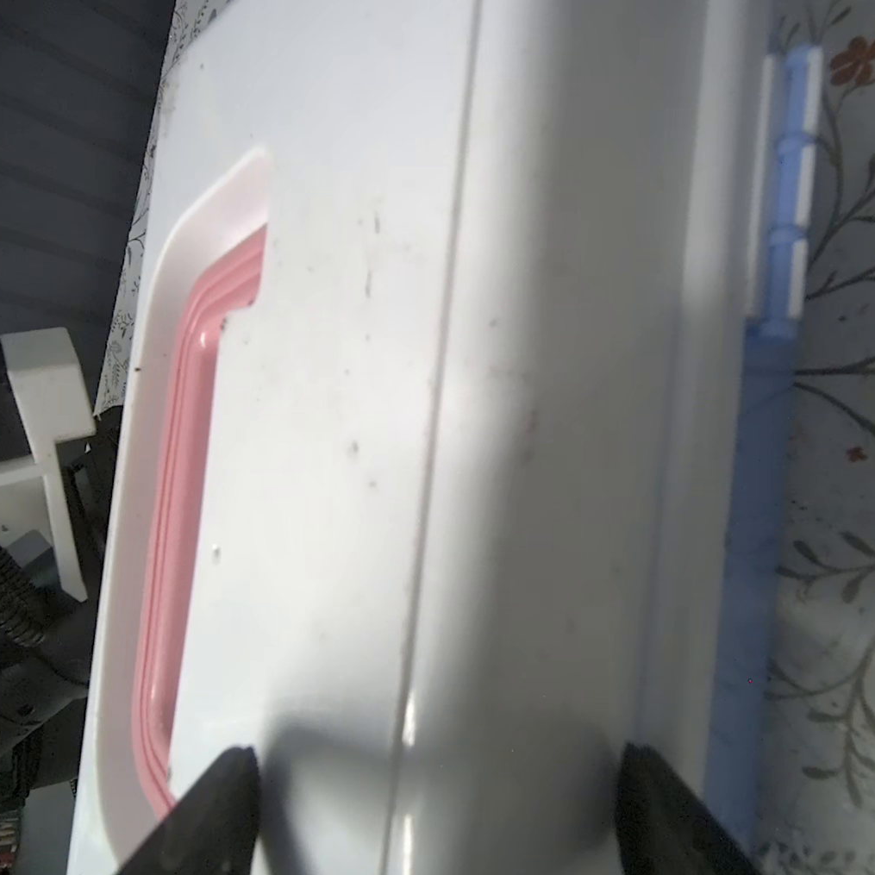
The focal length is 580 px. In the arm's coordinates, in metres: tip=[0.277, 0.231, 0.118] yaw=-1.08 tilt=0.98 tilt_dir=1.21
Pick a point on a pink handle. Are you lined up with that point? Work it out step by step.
Pink handle: at (226, 287)
Where the gripper would land if lowered straight down: (435, 780)
Gap right in the picture ≈ -0.048 m
Gap up in the picture ≈ 0.091 m
Picture right, in the arm's axes = (cos(yaw), sin(yaw)) = (cos(-1.08), sin(-1.08)) = (0.471, -0.882)
Picture up, in the arm's axes = (-sin(yaw), cos(yaw)) = (0.882, 0.471)
Move = gap right · picture right + gap up · picture up = -0.048 · (0.471, -0.882) + 0.091 · (0.882, 0.471) = (0.058, 0.085) m
New position = tip + move = (0.277, 0.231) + (0.058, 0.085) = (0.335, 0.316) m
Length of the move = √(0.058² + 0.085²) = 0.103 m
Lined up (within 0.02 m)? 0.103 ≥ 0.02, so no
